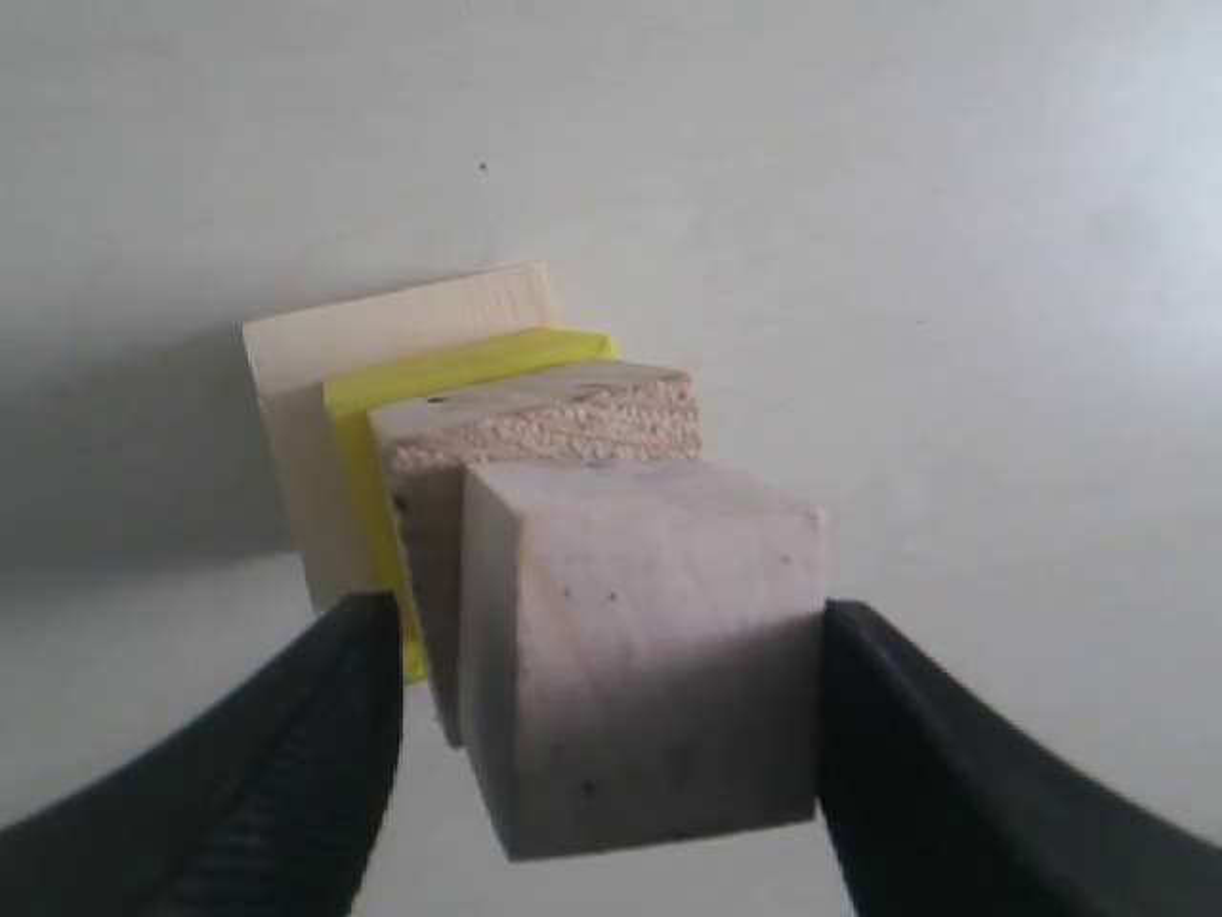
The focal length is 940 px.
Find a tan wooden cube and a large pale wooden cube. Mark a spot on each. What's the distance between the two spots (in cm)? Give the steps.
Tan wooden cube: at (604, 409), depth ~ 14.7 cm
Large pale wooden cube: at (642, 597), depth ~ 10.7 cm
Gap in the image plane ~ 2.2 cm
Depth gap = 14.7 - 10.7 = 4.0 cm
Total distance = sqrt(gap in the image plane**2 + depth gap**2) = sqrt(2.2**2 + 4.0**2) = 4.6 cm
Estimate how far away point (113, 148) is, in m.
0.288
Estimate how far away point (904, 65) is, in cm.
36.1
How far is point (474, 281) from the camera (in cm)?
24.7
